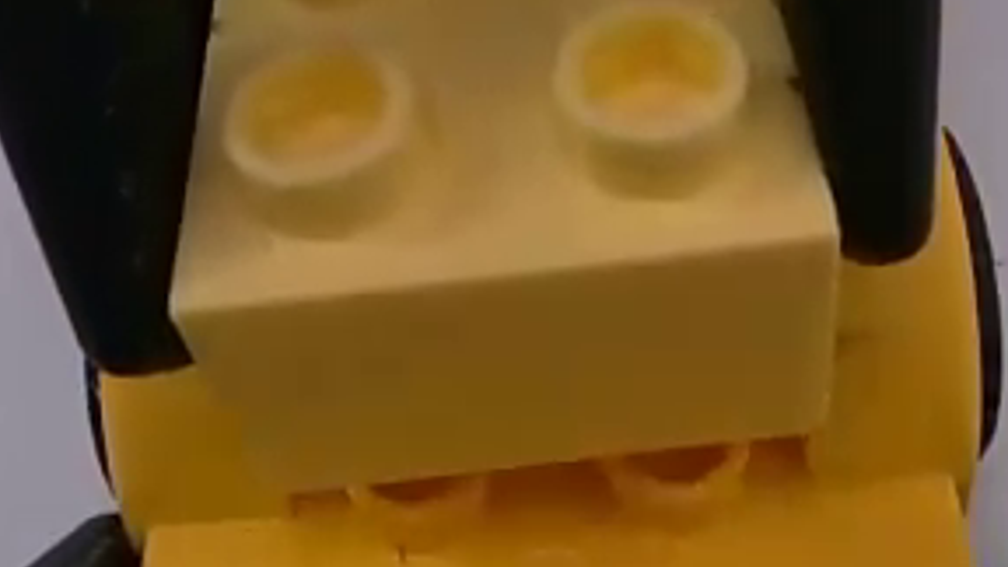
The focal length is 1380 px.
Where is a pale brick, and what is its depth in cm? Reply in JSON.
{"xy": [516, 124], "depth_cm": 7.5}
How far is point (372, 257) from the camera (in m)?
0.07
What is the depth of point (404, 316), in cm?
7.0
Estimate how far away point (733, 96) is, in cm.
7.3
